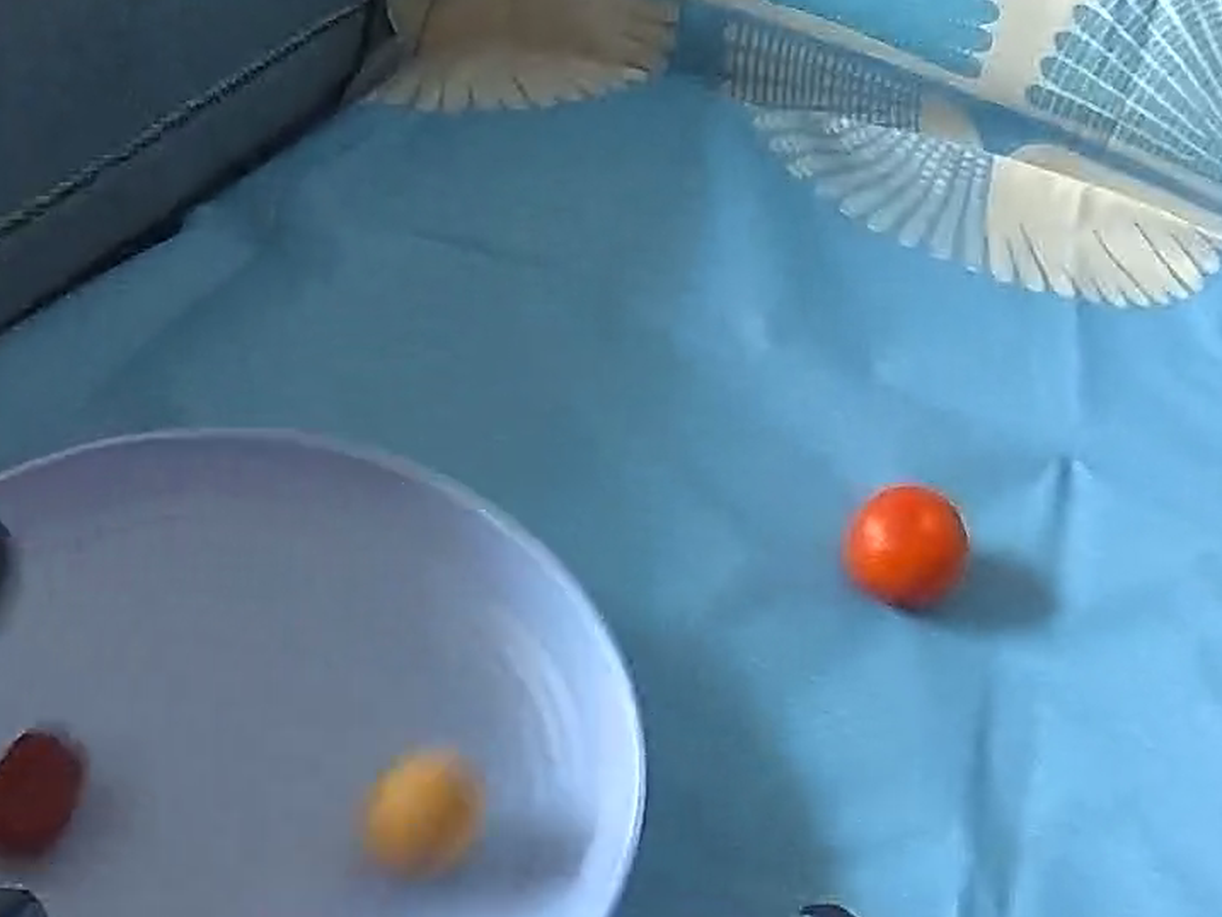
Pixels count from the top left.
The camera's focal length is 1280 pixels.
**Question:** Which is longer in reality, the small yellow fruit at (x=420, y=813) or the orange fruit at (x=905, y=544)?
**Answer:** The orange fruit.

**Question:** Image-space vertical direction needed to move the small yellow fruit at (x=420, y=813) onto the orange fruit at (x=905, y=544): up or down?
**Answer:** Up.

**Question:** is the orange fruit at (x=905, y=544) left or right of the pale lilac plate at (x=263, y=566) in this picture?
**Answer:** Right.

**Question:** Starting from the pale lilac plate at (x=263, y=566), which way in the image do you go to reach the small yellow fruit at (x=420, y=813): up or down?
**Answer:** Down.

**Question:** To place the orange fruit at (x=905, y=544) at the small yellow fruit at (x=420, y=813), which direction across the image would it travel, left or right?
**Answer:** Left.

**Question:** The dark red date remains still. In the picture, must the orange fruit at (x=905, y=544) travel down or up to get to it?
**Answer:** Down.

